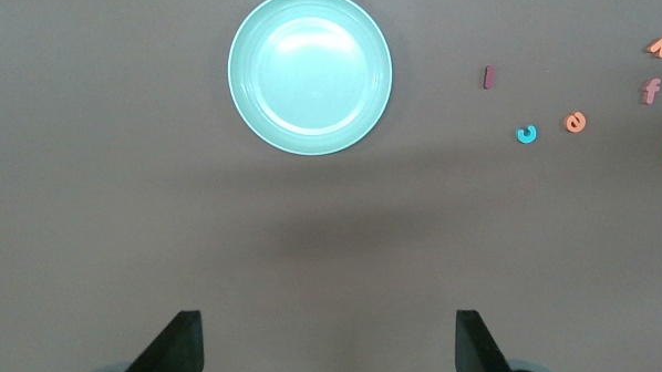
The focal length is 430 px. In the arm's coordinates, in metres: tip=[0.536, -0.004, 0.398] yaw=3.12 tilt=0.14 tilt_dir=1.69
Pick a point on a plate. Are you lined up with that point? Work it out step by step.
Plate: at (308, 55)
Spot straight below the gripper: (342, 137)
Error right in the image: about -0.040 m
Error up in the image: about 0.101 m
Image right, in the arm's axes = (cos(yaw), sin(yaw)) = (cos(3.12), sin(3.12)) = (-1.000, 0.022)
Image up, in the arm's axes = (-sin(yaw), cos(yaw)) = (-0.022, -1.000)
Move = error right * image right + error up * image up = -0.040 * (-1.000, 0.022) + 0.101 * (-0.022, -1.000) = (0.038, -0.102) m
New position = tip + move = (0.536, -0.004) + (0.038, -0.102) = (0.574, -0.106) m
Distance to move = sqrt(0.038^2 + (-0.102)^2) = 0.109 m
Lined up (within 0.02 m)? 0.109 >= 0.02, so no
